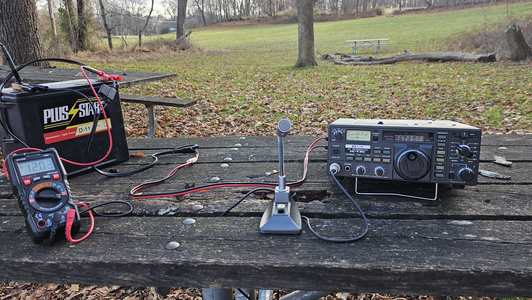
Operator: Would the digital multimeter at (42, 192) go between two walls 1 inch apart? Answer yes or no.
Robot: No
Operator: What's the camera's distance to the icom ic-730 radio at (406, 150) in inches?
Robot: The z-distance from the camera to the icom ic-730 radio at (406, 150) is 28.0 inches.
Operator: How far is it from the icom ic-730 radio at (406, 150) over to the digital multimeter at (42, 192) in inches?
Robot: Measured in 3D, the distance from the icom ic-730 radio at (406, 150) to the digital multimeter at (42, 192) is 21.9 inches.
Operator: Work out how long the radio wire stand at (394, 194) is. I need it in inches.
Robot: Along its longest axis, the radio wire stand at (394, 194) measures 5.2 inches.
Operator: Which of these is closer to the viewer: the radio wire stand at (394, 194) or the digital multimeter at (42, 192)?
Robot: Of the radio wire stand at (394, 194) and the digital multimeter at (42, 192), nearest the camera position is the digital multimeter.
